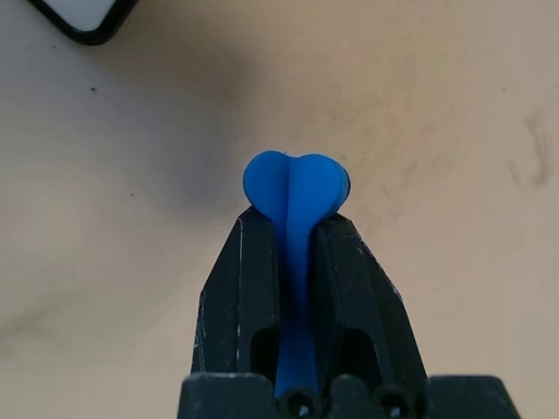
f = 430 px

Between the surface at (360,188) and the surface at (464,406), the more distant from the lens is the surface at (360,188).
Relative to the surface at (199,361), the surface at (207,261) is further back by 11.5 cm.
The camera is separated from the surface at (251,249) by 9.5 cm.
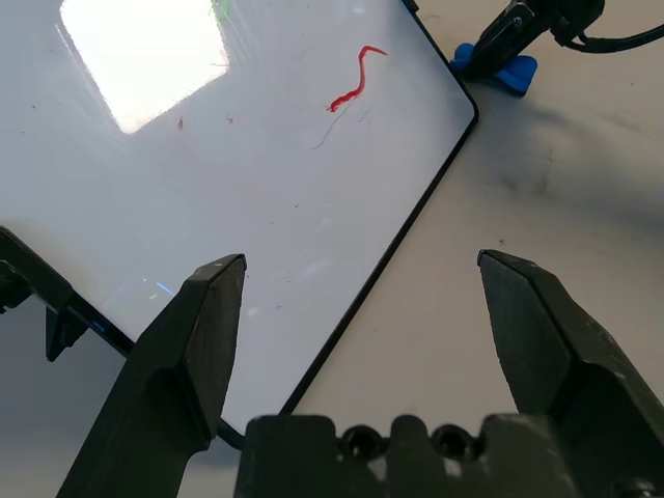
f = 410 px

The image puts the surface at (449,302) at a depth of 22.4 cm.
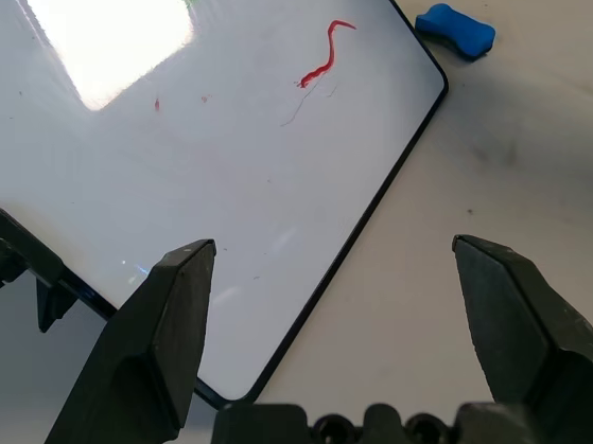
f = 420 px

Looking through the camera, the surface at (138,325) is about 8.2 cm away.
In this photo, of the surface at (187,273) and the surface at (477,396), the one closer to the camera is the surface at (187,273).
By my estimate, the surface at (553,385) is 7.6 cm from the camera.
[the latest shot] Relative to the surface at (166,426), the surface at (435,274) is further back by 14.2 cm.
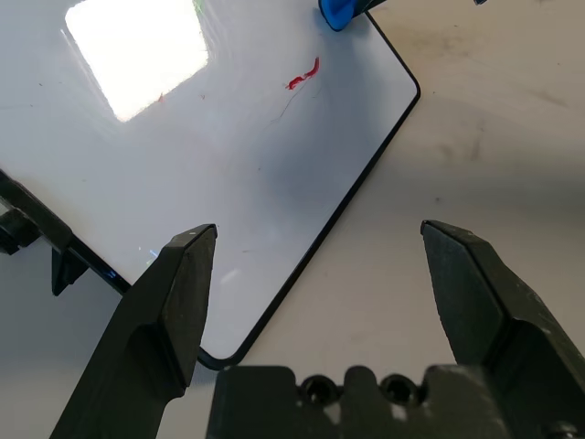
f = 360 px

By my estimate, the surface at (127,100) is 18.7 cm from the camera.
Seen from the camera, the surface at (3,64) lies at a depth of 16.2 cm.
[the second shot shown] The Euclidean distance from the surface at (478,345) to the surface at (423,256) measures 6.1 cm.
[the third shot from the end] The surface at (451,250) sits 24.8 cm from the camera.
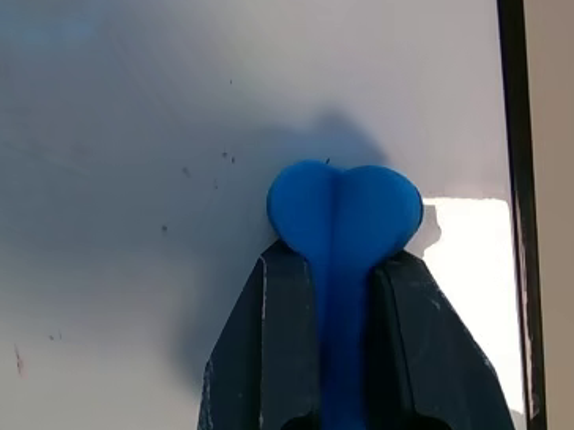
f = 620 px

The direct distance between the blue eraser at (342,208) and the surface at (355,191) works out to 0.4 cm.
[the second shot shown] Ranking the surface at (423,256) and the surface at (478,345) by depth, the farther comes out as the surface at (423,256).
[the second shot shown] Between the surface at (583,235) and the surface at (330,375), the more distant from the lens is the surface at (583,235).
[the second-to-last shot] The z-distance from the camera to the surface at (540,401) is 6.8 cm.
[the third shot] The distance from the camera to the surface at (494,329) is 9.6 cm.
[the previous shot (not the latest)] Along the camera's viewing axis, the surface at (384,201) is 25.7 cm out.
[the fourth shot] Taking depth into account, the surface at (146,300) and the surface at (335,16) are 27.6 cm apart.
